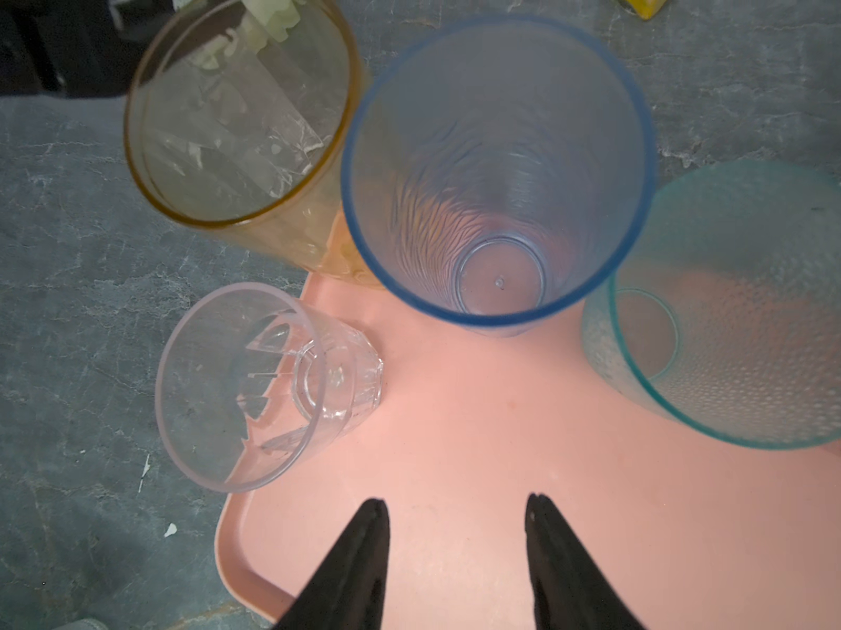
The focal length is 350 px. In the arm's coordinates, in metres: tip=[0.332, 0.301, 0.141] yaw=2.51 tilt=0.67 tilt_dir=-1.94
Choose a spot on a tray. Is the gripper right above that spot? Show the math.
Tray: pixel (508, 464)
Where the gripper would land: (492, 438)
Error right in the picture: about 0.010 m
Error up in the picture: about -0.014 m
Picture right, in the arm's axes = (cos(yaw), sin(yaw)) = (cos(2.51), sin(2.51)) = (-0.807, 0.590)
Picture up, in the arm's axes = (-sin(yaw), cos(yaw)) = (-0.590, -0.807)
Move = error right * picture right + error up * picture up = 0.010 * (-0.807, 0.590) + (-0.014) * (-0.590, -0.807) = (0.000, 0.017) m
Goal = tip + move = (0.332, 0.301) + (0.000, 0.017) = (0.332, 0.318) m
Length of the move = sqrt(0.000^2 + 0.017^2) = 0.017 m
Lined up (within 0.02 m)? 0.017 < 0.02, so yes
